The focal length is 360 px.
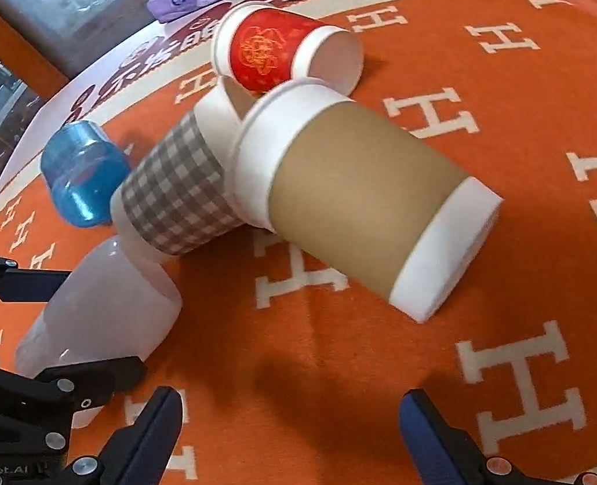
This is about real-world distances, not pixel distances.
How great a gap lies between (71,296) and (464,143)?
0.706ft

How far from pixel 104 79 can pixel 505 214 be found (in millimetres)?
608

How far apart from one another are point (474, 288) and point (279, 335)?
0.09 m

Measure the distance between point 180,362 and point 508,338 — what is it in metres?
0.15

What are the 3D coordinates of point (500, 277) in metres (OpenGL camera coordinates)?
(0.085, -0.011, -0.133)

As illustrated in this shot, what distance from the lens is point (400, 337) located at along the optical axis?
13.7cm

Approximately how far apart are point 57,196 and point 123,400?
0.550ft

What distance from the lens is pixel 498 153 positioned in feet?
0.53

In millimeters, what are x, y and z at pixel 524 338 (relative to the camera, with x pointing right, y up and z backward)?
(91, -34, -117)

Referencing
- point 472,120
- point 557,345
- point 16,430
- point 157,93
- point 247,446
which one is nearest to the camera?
point 16,430

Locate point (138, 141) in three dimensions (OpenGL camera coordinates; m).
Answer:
(-0.147, 0.100, -0.302)

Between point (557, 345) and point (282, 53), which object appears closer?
point (557, 345)

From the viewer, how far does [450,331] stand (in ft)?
0.43

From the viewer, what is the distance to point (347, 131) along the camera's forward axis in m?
0.11

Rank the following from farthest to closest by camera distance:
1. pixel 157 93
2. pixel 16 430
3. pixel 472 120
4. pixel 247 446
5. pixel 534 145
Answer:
pixel 157 93 > pixel 472 120 > pixel 534 145 > pixel 247 446 > pixel 16 430

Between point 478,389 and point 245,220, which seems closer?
point 478,389

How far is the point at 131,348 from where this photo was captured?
0.494ft

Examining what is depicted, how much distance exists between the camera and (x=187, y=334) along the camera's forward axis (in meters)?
0.17

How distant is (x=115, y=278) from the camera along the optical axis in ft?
0.49

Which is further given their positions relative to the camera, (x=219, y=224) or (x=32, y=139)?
(x=32, y=139)

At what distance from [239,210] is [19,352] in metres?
0.14

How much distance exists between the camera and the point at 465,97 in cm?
18.8

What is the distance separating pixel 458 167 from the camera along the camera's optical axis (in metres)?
0.11
